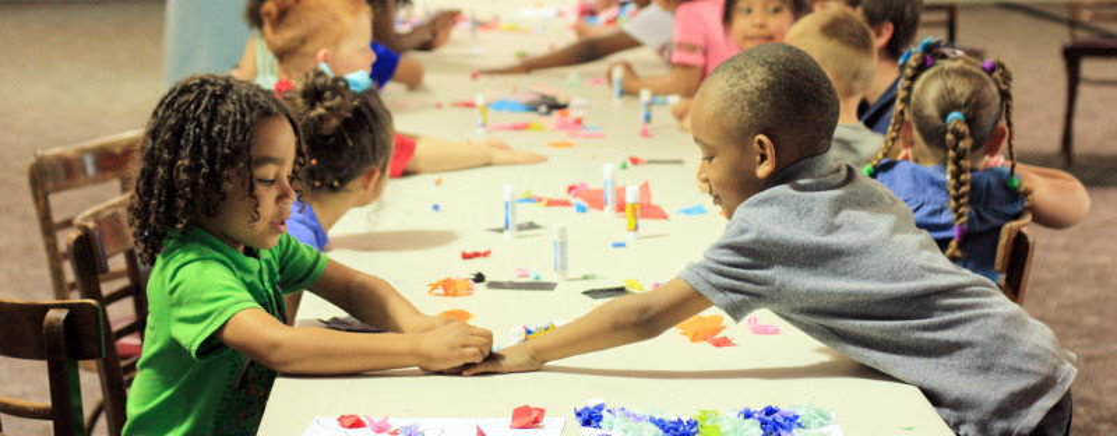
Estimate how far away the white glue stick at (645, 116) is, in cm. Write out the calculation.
Endpoints: (646, 88), (646, 137)
Real size: about 14.9 cm
Size in pixels = 137 - 88 = 49 px
Focal length: about 1140 px
Depth = focal length * real size / size in pixels = 1140 * 14.9 / 49 = 346.7 cm
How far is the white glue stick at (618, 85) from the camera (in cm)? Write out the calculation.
Endpoints: (617, 65), (617, 105)
Real size: about 13.9 cm
Size in pixels = 105 - 65 = 40 px
Depth = focal length * real size / size in pixels = 1140 * 13.9 / 40 = 396.1 cm
